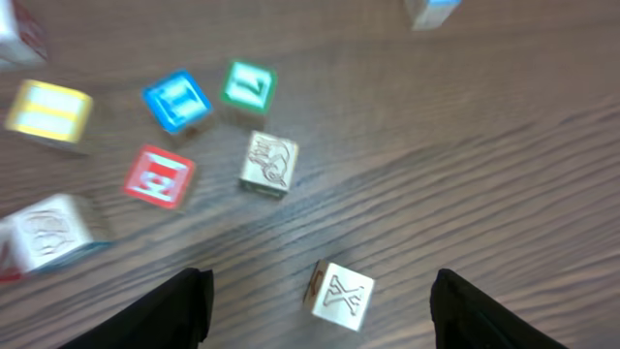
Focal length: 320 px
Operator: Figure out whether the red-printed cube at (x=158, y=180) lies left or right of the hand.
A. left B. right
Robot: A
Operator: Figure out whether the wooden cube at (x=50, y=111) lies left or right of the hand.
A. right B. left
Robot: B
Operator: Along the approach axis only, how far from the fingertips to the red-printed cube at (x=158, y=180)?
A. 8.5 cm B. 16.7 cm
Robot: A
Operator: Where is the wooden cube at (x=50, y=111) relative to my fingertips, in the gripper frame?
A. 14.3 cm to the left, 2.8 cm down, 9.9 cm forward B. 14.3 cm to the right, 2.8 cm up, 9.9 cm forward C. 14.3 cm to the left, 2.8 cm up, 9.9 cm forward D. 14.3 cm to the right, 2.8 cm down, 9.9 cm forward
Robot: C
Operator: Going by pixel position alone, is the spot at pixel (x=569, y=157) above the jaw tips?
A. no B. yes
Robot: B
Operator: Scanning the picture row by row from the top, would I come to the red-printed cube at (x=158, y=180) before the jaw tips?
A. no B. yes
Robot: B
